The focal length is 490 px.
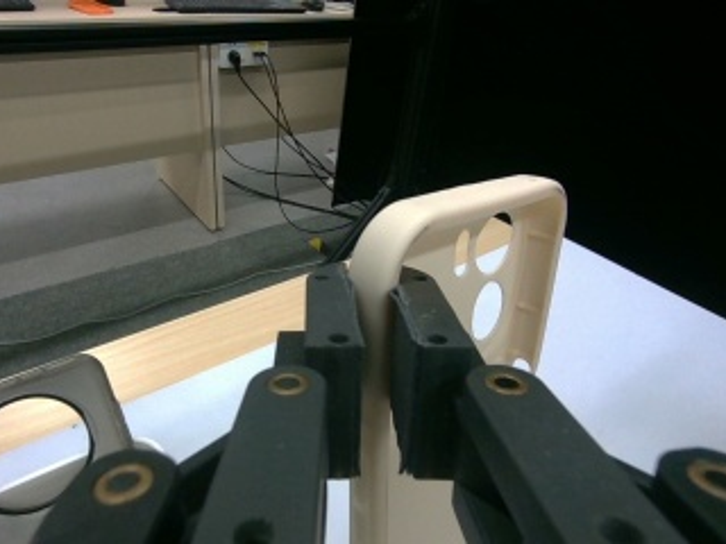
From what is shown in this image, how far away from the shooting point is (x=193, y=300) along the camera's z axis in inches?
59.98

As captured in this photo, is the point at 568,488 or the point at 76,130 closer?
the point at 568,488

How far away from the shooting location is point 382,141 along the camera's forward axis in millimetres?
1569

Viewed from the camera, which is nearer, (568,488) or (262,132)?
(568,488)

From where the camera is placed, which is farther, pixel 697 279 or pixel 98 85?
pixel 98 85

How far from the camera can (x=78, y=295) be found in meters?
1.47

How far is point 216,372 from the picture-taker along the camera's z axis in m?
0.41

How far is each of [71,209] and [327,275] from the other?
6.994 ft

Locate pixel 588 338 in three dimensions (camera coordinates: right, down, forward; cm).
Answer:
(22.1, 6.6, 50.0)

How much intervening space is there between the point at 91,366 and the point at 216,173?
1.61 metres

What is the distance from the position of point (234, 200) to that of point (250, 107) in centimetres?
50.6

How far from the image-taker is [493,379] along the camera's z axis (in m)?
0.07

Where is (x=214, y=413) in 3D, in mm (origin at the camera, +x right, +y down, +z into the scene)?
(-115, 109, 371)

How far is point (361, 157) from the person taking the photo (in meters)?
1.61

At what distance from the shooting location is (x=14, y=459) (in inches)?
12.54

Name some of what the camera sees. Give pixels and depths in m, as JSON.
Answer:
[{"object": "grey phone case", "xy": [17, 443], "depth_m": 0.352}]

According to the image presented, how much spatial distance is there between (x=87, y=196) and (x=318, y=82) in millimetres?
1084

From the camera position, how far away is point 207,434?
1.166 ft
